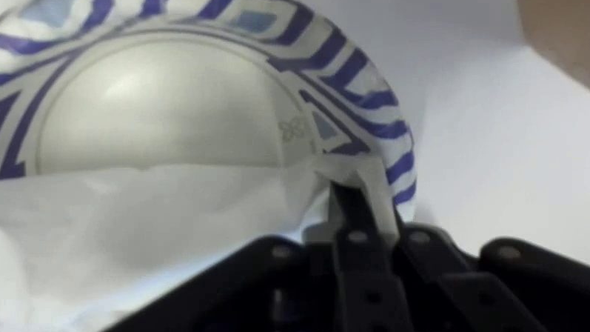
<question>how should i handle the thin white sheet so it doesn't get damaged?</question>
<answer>pinch it lightly, don't tug</answer>
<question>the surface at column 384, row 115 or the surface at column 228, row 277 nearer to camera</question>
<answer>the surface at column 228, row 277</answer>
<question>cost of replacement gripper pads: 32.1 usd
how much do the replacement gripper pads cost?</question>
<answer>the replacement gripper pads cost 32.1 usd.</answer>
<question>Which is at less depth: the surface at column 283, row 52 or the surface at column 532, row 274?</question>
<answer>the surface at column 532, row 274</answer>
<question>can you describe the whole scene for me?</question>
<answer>a black robotic gripper comes in from the bottom and pinches a thin white sheet that looks like tissue. the sheet covers part of a round dish with blue and white patterns around its edge. it all sits over a plain pale surface, and the picture is a bit blurry.</answer>
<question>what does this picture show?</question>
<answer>a black gripper is holding a thin white sheet, like a tissue, over a round plate or bowl with a blue and white patterned rim.</answer>
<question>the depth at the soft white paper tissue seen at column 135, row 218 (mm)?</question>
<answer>about 174 mm</answer>
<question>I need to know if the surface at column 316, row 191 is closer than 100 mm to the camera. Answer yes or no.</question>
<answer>no</answer>
